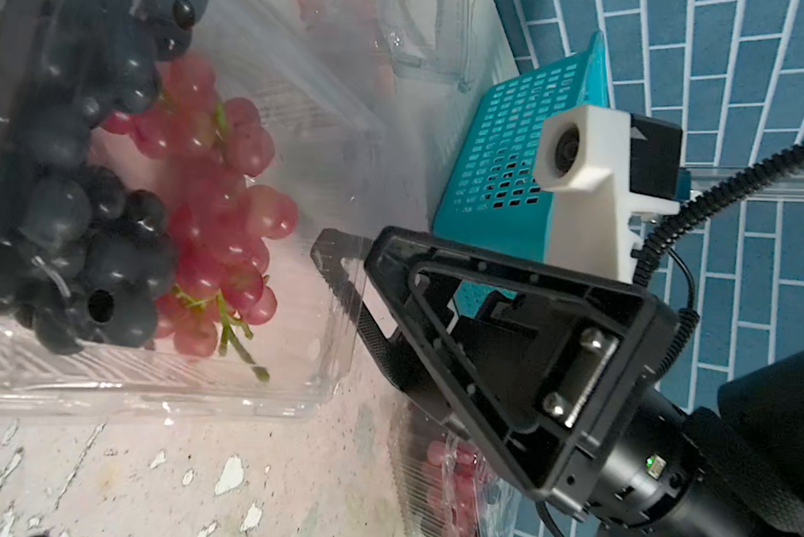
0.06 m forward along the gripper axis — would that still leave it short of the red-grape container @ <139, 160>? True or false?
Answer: True
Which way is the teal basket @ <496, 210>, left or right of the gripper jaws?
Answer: Right for the teal basket @ <496, 210>.
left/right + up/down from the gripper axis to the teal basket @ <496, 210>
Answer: The gripper should go 0.139 m right and 0.094 m down.
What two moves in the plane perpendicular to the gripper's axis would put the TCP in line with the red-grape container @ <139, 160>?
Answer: Go 0.063 m left and 0.025 m up.
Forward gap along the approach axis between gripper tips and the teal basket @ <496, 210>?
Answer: 0.328 m.
